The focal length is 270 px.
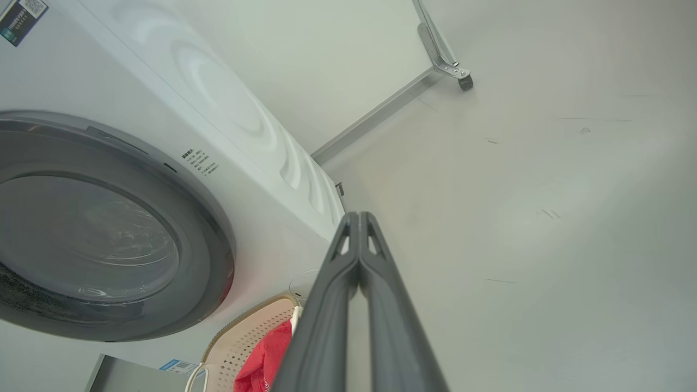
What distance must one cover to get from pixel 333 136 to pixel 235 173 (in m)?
0.746

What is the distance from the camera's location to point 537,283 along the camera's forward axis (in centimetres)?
43.8

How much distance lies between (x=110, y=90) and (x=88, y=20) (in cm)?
7.8

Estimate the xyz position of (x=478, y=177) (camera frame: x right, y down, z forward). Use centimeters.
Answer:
(32.2, -9.8, 64.9)

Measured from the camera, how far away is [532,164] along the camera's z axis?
58.0 centimetres

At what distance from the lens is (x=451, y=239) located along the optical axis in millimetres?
588

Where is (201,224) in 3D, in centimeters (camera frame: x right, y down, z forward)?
(-22.8, 1.2, 41.7)

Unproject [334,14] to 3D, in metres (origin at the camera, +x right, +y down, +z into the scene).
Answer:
(-0.041, -0.655, 0.851)

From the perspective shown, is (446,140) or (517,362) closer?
(517,362)

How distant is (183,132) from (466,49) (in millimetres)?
1154

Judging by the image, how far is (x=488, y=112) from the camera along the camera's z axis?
769 mm

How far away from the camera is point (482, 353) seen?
42.3 cm

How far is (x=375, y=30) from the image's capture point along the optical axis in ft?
2.959

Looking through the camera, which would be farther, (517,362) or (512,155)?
(512,155)

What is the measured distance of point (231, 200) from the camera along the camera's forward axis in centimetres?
44.9

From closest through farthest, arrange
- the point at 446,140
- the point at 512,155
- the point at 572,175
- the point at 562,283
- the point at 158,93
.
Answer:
the point at 158,93, the point at 562,283, the point at 572,175, the point at 512,155, the point at 446,140

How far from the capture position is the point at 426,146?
85.1cm

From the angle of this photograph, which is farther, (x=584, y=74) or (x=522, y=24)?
(x=522, y=24)

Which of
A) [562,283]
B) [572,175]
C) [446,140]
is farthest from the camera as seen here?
[446,140]

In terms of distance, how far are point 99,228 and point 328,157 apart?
878 mm

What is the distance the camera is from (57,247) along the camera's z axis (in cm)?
46.0

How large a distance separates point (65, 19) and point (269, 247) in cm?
40.9

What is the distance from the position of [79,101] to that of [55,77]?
33 millimetres
